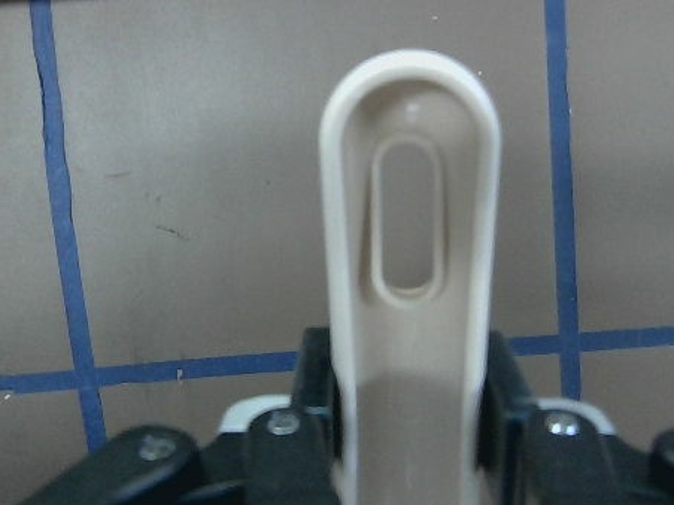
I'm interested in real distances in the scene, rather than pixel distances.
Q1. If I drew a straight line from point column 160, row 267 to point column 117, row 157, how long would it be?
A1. 0.055 meters.

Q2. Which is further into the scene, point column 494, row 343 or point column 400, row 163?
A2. Point column 400, row 163.

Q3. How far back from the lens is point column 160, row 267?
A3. 0.329 meters.

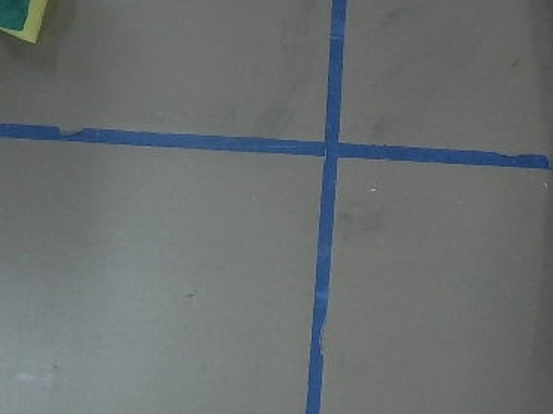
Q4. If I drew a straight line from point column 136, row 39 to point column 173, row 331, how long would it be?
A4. 0.208 meters.

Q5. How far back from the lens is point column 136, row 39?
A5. 0.485 meters.

